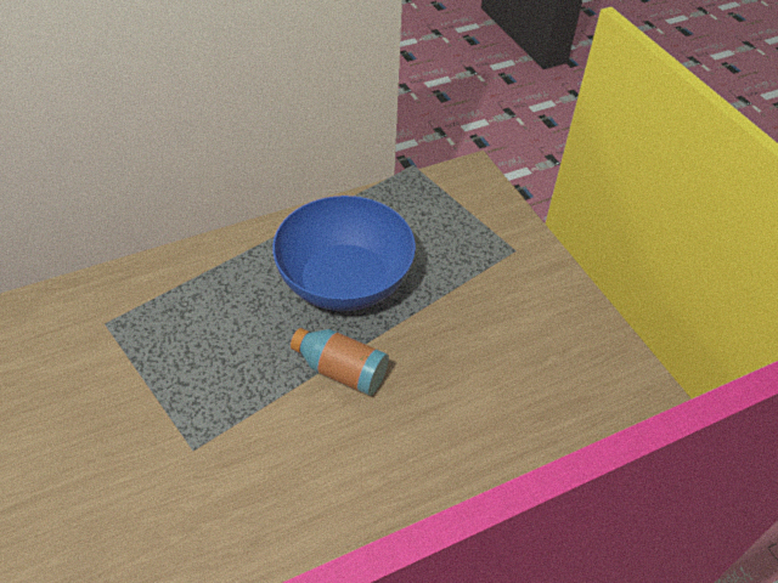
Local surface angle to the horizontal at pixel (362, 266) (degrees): 0
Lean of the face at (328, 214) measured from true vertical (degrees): 23
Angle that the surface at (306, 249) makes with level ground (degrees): 46
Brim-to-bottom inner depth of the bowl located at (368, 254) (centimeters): 6.4
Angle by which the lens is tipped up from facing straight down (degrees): 40
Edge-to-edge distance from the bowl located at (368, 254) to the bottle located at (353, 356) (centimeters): 3.2
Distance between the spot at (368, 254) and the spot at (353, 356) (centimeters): 22.1
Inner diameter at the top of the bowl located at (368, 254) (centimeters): 18.8
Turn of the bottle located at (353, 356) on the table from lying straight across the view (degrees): 27
